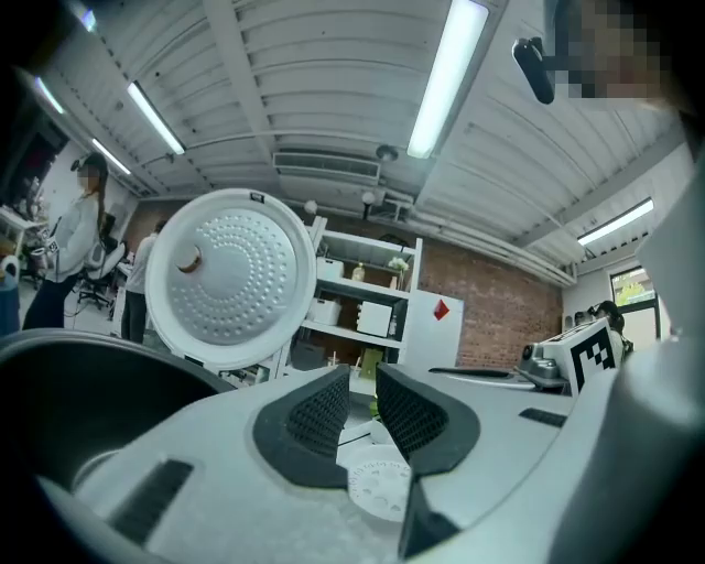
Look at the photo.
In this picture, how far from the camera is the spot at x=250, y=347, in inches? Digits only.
7
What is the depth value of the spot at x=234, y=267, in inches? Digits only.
8
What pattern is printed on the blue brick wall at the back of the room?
The brick wall is reddish-brown, not blue.
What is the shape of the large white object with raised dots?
It is round.
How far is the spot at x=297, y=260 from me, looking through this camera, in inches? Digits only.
9
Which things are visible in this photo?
The photo shows gripper jaws, a dark rounded container, a white disc with raised dots, shelves, ceiling lights, a brick wall and several people.
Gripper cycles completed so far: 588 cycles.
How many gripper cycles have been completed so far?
A total of 588 gripper cycles have been completed so far.
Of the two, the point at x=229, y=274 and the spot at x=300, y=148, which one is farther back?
spot at x=300, y=148
